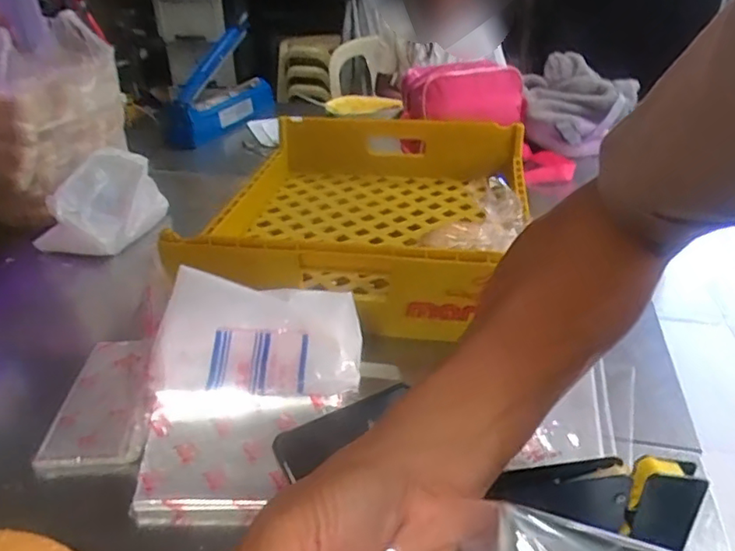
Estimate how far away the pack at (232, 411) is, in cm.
58.7
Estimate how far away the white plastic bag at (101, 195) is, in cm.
100.8
